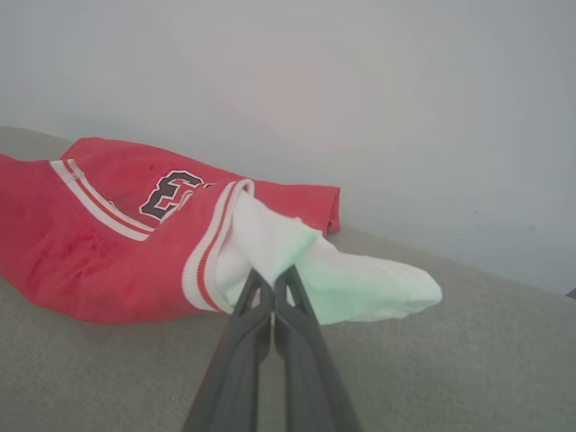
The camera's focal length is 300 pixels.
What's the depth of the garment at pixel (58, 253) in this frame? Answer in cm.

~22.9 cm

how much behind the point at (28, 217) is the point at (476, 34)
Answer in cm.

~4.9 cm

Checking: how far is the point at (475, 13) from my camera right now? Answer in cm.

~26.8 cm

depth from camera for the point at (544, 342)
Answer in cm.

~24.2 cm

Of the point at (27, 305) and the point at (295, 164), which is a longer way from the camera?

the point at (295, 164)

